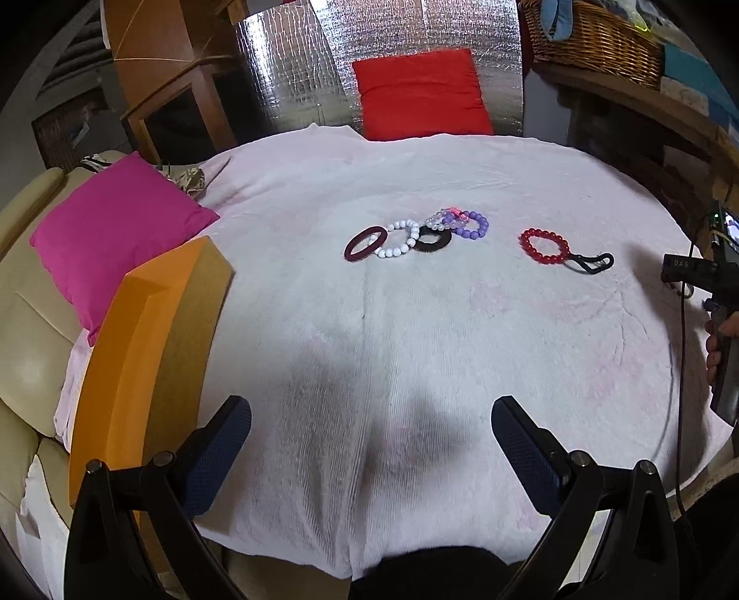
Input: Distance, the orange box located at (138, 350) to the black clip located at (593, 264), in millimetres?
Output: 591 millimetres
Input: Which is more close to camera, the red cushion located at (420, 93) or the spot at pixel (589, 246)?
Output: the spot at pixel (589, 246)
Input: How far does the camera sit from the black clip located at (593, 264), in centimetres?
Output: 24.5 centimetres
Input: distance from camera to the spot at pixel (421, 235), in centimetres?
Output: 31.9 centimetres
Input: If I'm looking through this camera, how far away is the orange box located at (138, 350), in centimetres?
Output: 29.9 centimetres
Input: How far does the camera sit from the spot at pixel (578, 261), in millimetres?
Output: 244 millimetres
